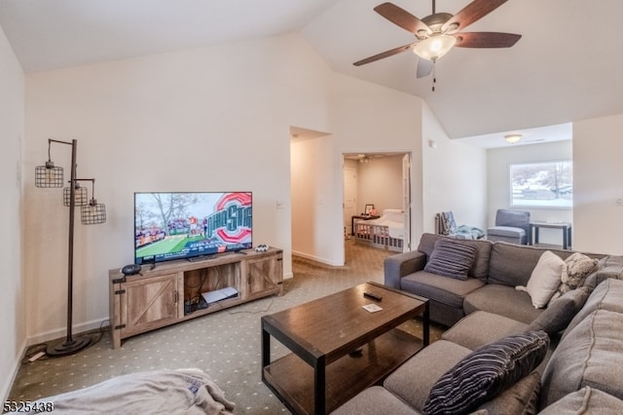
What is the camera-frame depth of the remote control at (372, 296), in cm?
235.4
